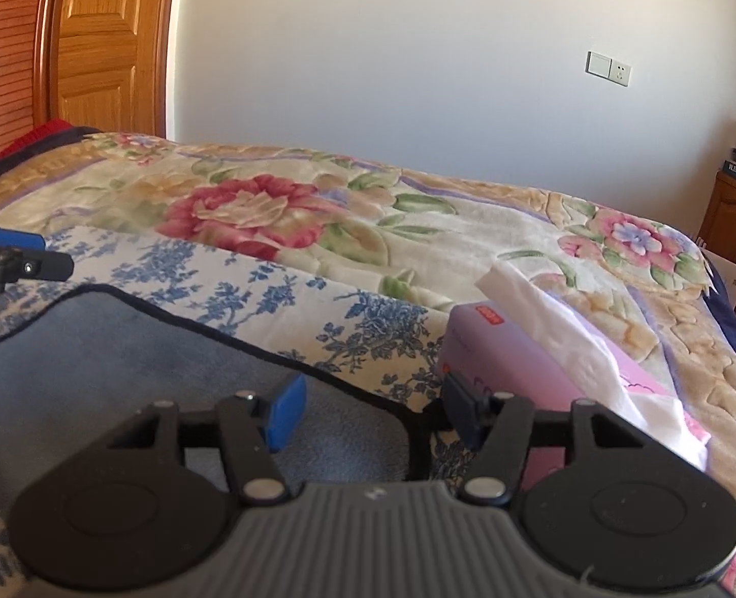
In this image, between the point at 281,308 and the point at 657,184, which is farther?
the point at 657,184

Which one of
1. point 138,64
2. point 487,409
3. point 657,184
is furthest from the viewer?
point 138,64

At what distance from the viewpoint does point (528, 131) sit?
117.7cm

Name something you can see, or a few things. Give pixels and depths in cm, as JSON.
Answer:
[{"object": "tissue pack", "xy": [516, 357], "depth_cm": 17.3}, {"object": "towel", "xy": [120, 364], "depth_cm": 20.0}, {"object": "floral blanket", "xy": [324, 211], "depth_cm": 51.7}]

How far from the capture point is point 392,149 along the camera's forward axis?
4.512 ft

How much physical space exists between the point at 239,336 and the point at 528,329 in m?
0.189

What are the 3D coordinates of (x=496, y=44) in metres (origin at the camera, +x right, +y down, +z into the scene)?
(0.447, -0.894, 1.048)

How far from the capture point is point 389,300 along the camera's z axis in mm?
302

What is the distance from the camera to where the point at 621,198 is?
1.163 meters

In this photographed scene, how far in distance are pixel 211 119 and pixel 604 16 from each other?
173.2 cm

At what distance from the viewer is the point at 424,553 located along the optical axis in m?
0.043

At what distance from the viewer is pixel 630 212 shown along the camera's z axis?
3.846 feet

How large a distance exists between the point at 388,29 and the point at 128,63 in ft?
3.788

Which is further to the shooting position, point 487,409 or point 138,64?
point 138,64

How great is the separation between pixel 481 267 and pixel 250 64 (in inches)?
58.82

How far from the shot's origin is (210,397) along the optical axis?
7.60 inches

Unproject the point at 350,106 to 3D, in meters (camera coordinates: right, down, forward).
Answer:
(-0.070, -0.747, 1.335)

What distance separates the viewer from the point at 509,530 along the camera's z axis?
4.6 cm
